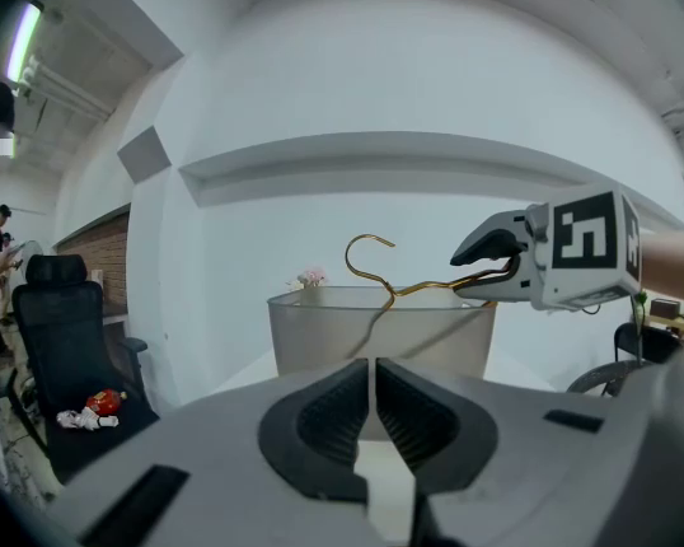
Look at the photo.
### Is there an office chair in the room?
Yes, there is an office chair on the left.

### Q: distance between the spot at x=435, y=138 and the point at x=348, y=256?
about 518 millimetres

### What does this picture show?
A gripper with a black-and-white marker on it holds a gold-coloured hanger by a translucent bin, seen from a second gripper's camera.

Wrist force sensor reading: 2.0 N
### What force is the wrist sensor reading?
2.0 N

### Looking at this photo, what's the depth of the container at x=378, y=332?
about 236 millimetres

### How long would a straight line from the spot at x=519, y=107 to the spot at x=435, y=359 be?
about 951 millimetres

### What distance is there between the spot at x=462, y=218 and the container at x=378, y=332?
about 621 millimetres

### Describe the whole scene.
The view is a wide, curved one of a room with tall white walls, with black gripper fingers in the foreground. Ahead of them, another gripper holds a gold hanger at a translucent bin. A black office chair with a few items on its seat stands to the left.

